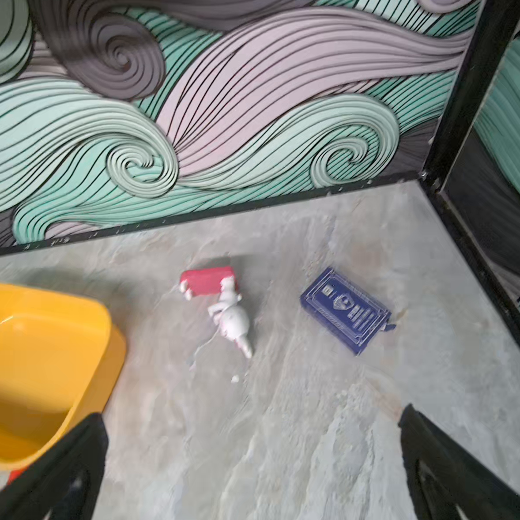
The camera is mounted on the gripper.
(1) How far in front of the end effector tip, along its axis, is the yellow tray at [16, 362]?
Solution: 9.2 in
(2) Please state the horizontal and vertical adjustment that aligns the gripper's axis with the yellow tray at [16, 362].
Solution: left 12.2 in, down 8.1 in
